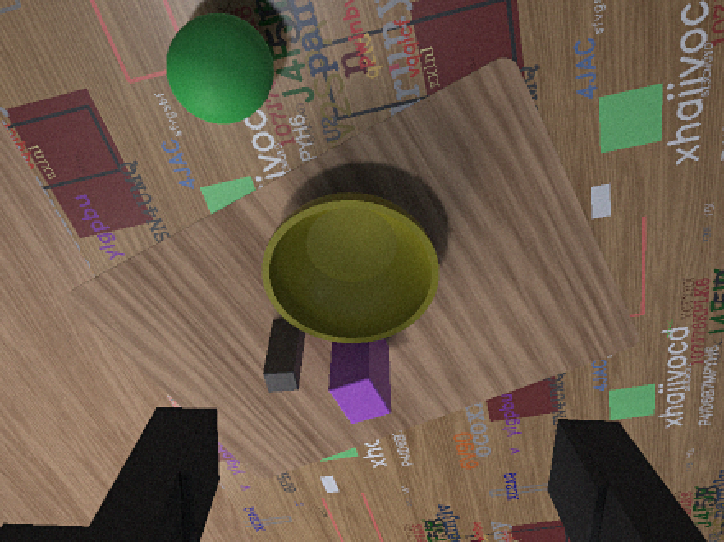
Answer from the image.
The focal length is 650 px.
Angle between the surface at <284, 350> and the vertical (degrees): 0
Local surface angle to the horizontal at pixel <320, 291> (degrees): 48
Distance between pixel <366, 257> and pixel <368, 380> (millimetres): 84
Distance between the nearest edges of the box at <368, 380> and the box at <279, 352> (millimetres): 23
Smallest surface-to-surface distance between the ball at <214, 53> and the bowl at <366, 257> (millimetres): 63
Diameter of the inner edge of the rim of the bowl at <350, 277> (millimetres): 104
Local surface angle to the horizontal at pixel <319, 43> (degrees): 0
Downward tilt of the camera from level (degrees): 54
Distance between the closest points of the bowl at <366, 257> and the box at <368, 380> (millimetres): 5
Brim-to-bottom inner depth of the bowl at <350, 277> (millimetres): 36
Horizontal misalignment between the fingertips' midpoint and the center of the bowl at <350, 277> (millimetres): 127
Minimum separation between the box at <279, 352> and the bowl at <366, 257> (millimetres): 19
